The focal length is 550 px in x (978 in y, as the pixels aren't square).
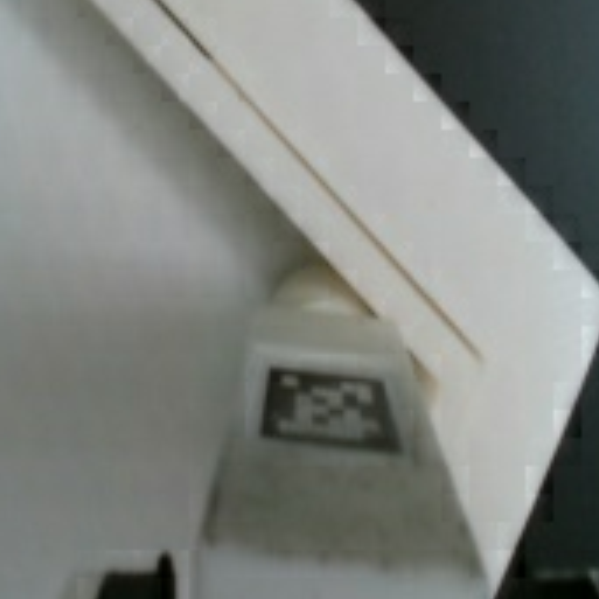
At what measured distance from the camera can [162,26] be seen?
0.112m

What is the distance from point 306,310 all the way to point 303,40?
3.2cm

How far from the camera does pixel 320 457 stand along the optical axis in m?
0.073

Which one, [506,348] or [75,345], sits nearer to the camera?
[506,348]

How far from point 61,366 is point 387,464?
104 millimetres

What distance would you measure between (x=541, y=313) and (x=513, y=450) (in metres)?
0.018

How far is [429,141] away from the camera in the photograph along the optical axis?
0.376 ft

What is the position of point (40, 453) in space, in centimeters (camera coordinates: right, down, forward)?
(-7.0, 2.3, 15.0)

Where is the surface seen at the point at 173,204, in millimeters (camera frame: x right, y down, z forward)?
(-32, -14, 141)

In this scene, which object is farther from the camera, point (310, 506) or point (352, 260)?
point (352, 260)

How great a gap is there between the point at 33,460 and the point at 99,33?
0.066 m

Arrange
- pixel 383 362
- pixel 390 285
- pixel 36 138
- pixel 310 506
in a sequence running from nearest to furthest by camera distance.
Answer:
pixel 310 506 < pixel 383 362 < pixel 390 285 < pixel 36 138

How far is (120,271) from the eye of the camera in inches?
5.65

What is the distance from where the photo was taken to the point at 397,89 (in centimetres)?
11.3

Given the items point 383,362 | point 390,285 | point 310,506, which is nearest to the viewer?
point 310,506

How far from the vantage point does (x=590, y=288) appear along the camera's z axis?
0.119 meters

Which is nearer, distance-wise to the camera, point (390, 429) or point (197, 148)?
point (390, 429)

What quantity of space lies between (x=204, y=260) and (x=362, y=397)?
0.220 feet

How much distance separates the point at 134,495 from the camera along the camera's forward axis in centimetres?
15.1

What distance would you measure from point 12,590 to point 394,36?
5.25 inches

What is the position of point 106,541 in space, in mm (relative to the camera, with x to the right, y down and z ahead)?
(-53, 37, 153)

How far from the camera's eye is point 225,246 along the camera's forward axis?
5.61 inches

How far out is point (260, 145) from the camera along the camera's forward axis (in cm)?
11.5
